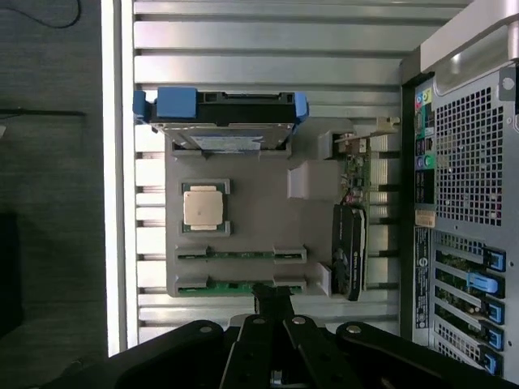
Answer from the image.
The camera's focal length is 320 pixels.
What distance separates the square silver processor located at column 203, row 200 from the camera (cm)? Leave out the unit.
35.5
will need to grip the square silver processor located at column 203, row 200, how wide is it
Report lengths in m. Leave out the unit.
0.044
